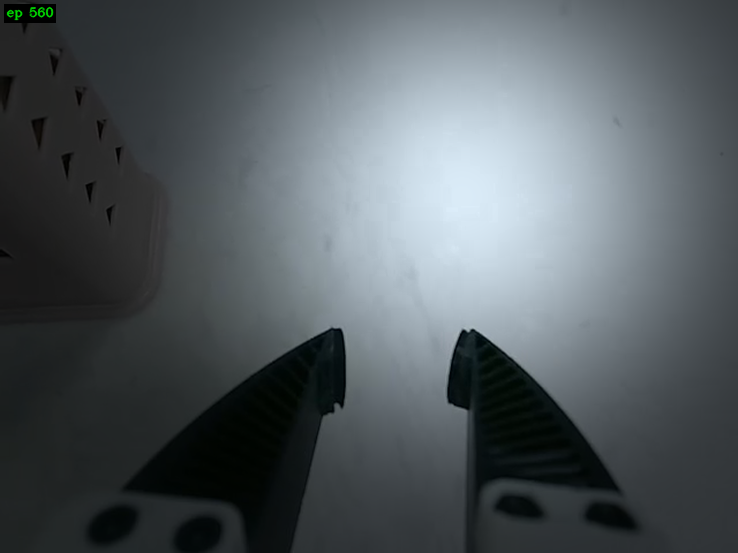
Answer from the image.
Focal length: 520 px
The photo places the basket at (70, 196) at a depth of 16.8 centimeters.
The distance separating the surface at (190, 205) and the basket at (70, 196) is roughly 8.2 centimeters.
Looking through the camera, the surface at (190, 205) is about 24.9 centimeters away.
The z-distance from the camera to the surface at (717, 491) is 20.6 centimeters.
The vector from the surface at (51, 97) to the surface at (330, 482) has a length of 16.4 centimeters.
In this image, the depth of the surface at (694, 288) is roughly 23.8 centimeters.
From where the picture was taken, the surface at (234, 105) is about 27.1 centimeters away.
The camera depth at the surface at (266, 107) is 27.2 centimeters.
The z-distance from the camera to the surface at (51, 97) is 15.6 centimeters.
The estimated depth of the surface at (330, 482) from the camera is 20.5 centimeters.
